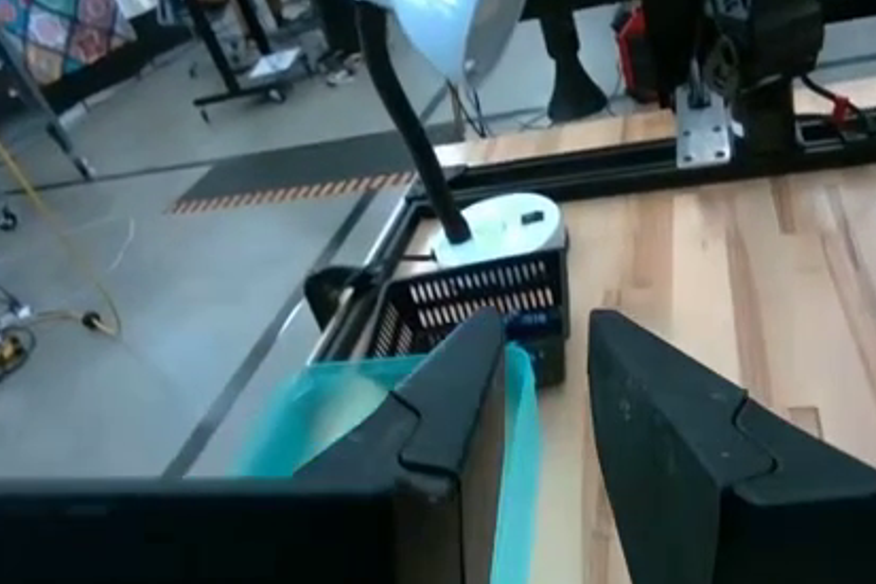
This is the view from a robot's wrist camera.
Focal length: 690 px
Align with the teal tray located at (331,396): left or right?
left
Operator here: in the gripper camera, should I jog up or down to aim at the teal tray?
down
In gripper-forward terms, how far away is the teal tray from the tips, in millimeters? Number only.
325
